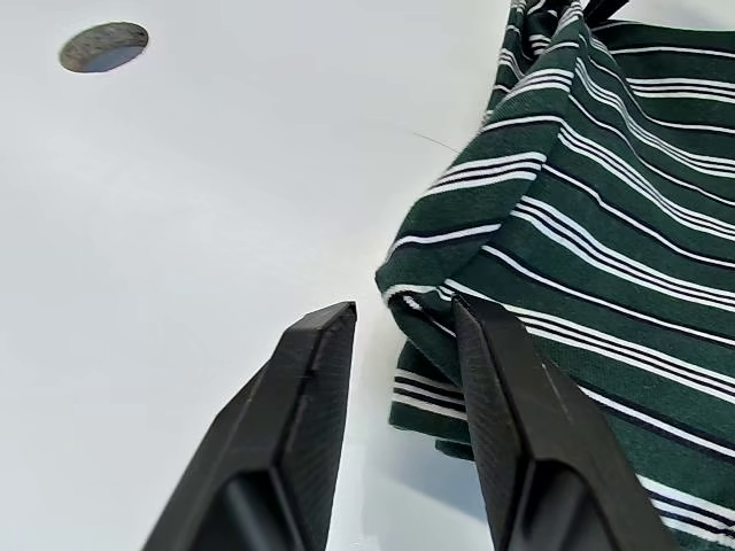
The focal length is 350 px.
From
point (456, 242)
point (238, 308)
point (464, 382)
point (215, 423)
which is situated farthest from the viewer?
point (238, 308)

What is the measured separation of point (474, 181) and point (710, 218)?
13.3cm

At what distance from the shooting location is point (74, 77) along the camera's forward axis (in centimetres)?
22.3

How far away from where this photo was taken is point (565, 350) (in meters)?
0.117

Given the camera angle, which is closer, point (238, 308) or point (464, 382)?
point (464, 382)

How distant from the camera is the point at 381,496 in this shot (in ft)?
0.400

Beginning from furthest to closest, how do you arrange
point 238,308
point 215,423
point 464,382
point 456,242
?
point 238,308
point 456,242
point 464,382
point 215,423

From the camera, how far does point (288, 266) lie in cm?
16.5

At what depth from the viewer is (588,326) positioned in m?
0.130

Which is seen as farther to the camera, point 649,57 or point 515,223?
point 649,57

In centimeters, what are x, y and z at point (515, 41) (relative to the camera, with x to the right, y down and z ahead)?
(8.1, -15.1, 20.7)

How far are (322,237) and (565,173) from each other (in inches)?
4.51

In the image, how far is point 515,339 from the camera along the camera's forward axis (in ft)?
0.230

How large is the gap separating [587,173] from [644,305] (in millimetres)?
62

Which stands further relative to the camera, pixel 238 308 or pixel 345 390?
pixel 238 308

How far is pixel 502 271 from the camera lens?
0.415 feet

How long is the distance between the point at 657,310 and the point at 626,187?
6.2 cm

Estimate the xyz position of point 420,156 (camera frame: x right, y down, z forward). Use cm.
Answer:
(2.3, -7.8, 19.6)

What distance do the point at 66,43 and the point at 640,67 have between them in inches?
14.92

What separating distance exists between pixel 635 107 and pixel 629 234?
0.094 metres

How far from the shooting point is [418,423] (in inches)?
4.32

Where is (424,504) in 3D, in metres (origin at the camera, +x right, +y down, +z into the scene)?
(0.016, 0.073, 0.121)

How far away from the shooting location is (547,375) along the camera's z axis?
0.205 ft
